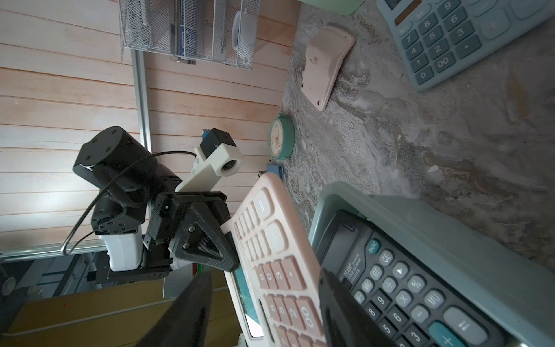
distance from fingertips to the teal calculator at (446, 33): 32.0 cm.
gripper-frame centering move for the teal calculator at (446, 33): Right: 20.9 cm, up: 12.1 cm.
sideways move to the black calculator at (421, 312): Right: 13.7 cm.
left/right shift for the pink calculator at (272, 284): Right: 0.4 cm.
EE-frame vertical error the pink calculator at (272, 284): Down: 4.4 cm.
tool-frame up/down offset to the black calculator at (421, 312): Down: 9.5 cm.
